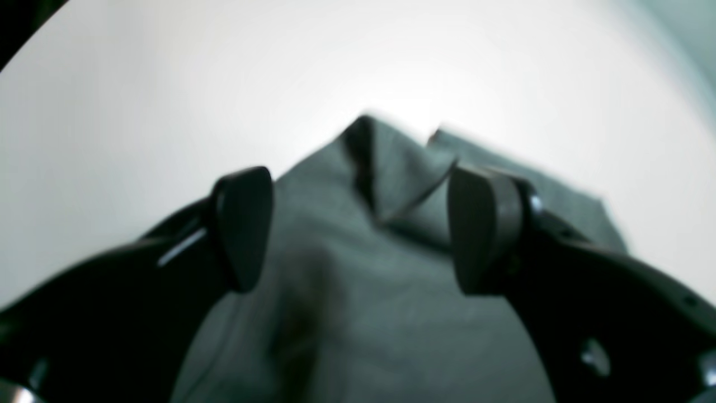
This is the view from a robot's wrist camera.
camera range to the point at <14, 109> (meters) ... 0.151
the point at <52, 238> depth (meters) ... 0.148
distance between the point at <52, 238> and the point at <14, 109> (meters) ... 0.070
